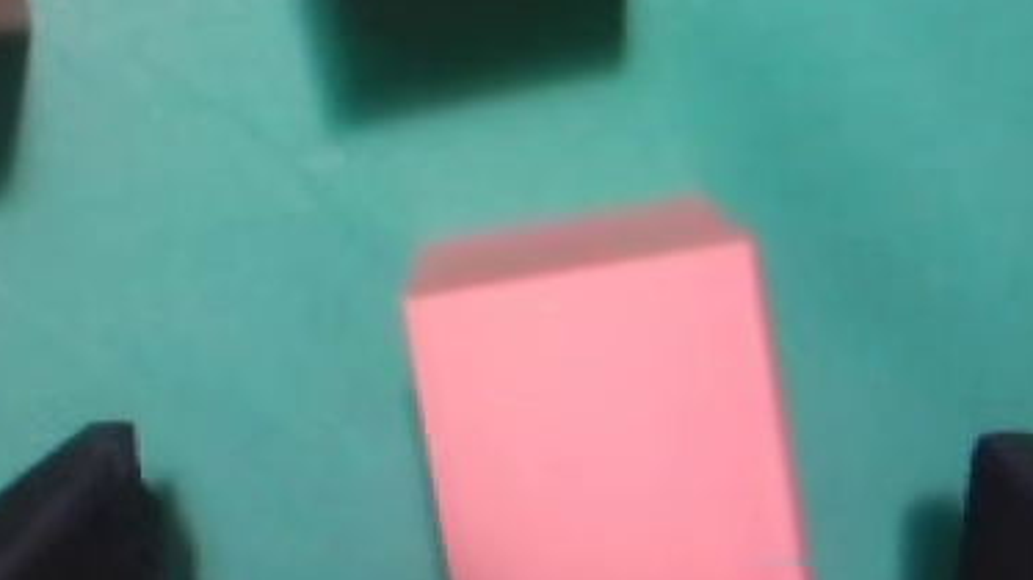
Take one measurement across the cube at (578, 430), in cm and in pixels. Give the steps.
Actual size ≈ 2.9 cm
Edges: (428, 456), (779, 397)
Size in pixels = √((779 - 428)² + (456 - 397)²) = 356 px
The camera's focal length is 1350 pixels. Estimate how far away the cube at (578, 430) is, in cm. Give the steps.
Depth = focal length × actual size / size in pixels = 1350 × 2.9 / 356 = 11.0 cm
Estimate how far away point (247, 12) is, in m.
0.136
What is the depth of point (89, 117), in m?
0.136
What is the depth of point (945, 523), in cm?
10.1
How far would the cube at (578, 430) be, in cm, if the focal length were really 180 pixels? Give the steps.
Depth = focal length × actual size / size in pixels = 180 × 2.9 / 356 = 1.5 cm
